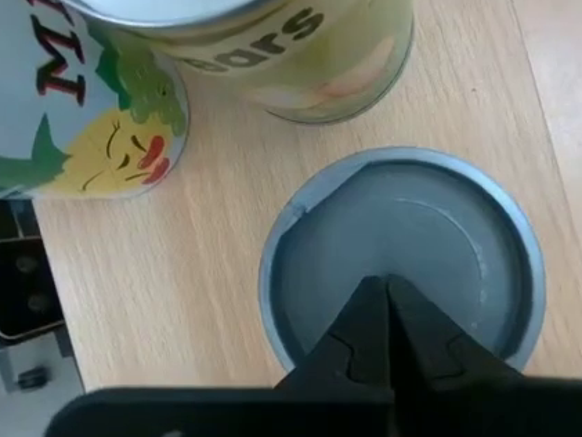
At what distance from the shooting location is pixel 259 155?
16.9 cm

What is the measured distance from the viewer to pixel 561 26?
177 mm

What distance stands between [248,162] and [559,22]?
0.463 ft

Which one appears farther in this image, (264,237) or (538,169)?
(264,237)

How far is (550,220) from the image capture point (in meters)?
0.146

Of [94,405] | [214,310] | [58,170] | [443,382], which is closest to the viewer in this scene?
[94,405]

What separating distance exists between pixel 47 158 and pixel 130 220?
67 millimetres

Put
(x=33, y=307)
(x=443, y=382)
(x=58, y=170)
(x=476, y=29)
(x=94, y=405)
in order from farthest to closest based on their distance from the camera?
(x=33, y=307), (x=476, y=29), (x=58, y=170), (x=443, y=382), (x=94, y=405)

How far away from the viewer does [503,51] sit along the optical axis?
5.78 inches

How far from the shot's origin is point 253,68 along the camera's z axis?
90mm

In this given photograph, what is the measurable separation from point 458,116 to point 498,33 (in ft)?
0.101

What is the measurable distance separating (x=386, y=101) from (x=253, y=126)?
0.049m

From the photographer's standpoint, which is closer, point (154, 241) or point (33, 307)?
point (154, 241)

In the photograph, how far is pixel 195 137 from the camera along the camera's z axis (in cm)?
17.5

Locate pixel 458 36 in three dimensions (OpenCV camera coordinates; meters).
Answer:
(0.057, -0.062, 0.150)

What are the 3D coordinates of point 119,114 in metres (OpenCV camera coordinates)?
(-0.049, -0.030, 0.136)

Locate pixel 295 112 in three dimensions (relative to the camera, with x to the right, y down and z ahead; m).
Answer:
(0.002, -0.032, 0.139)

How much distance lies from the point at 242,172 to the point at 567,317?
12.5cm

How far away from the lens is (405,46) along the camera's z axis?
141 mm

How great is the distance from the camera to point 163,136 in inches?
6.33

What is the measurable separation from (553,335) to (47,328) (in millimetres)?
210

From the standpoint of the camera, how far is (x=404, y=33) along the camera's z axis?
0.130 meters

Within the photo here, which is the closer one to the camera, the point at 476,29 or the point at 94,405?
the point at 94,405
